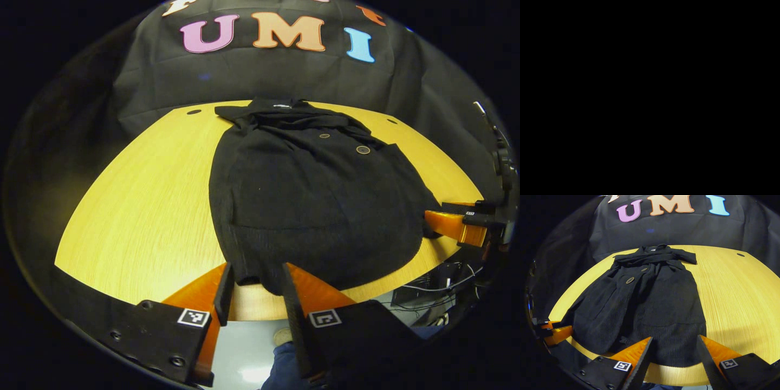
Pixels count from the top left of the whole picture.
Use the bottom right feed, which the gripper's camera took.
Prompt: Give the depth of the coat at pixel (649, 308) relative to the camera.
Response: Approximately 19.7 centimeters.

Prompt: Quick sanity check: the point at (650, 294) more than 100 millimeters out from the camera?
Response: Yes.

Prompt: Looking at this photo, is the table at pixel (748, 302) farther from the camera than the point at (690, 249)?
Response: No.

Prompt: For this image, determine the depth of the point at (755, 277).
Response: Looks like 22.0 centimeters.

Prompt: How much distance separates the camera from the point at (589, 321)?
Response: Its depth is about 19.7 centimeters.

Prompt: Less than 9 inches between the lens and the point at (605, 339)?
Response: Yes.

